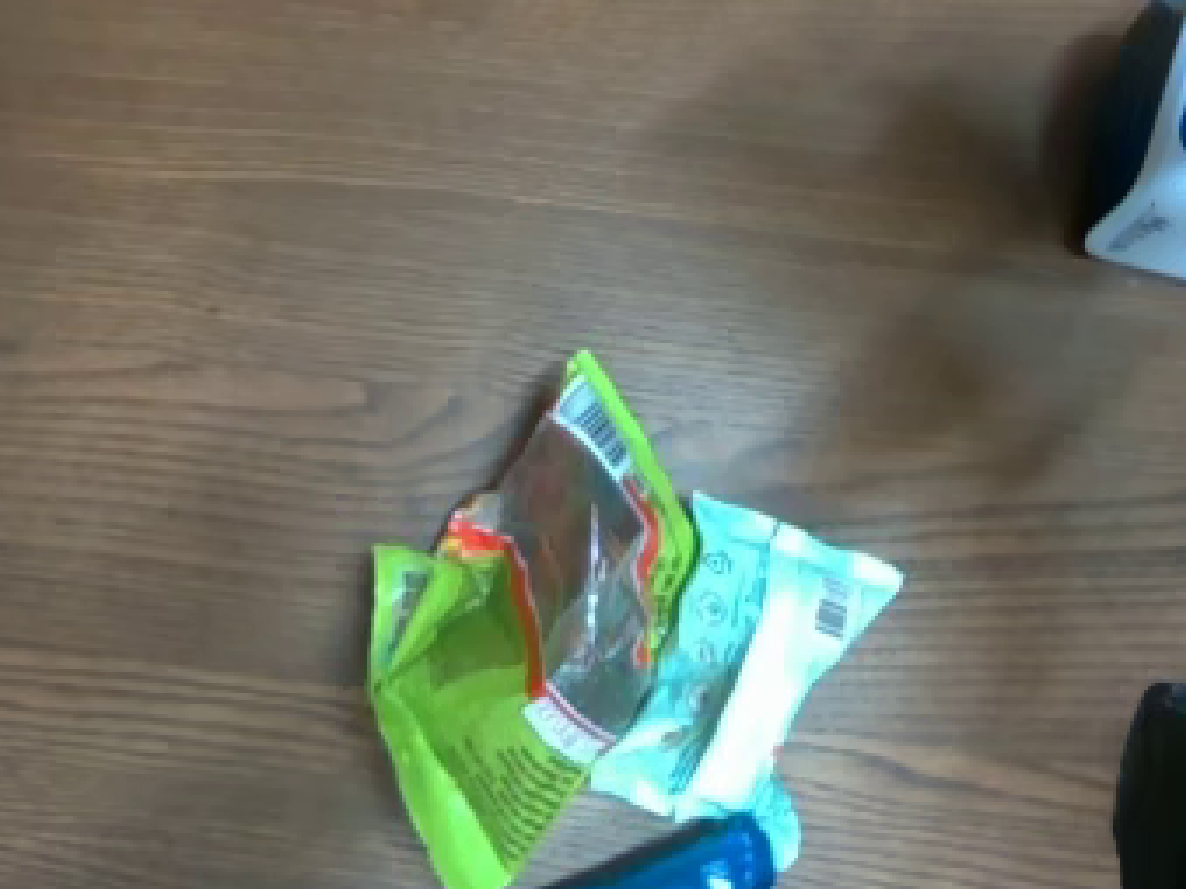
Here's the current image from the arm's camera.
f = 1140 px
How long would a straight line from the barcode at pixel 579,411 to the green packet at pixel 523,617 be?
7.9 centimetres
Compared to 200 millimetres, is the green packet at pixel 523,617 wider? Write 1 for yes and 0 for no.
0
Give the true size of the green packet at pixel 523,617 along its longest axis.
14.4 centimetres
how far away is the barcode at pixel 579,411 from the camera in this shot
43.1 centimetres
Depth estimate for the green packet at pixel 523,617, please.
40.8 centimetres
